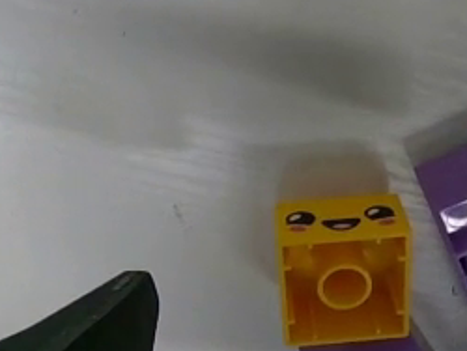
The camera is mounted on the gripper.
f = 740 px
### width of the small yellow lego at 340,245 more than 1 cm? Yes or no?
yes

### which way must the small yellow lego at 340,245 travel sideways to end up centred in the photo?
left

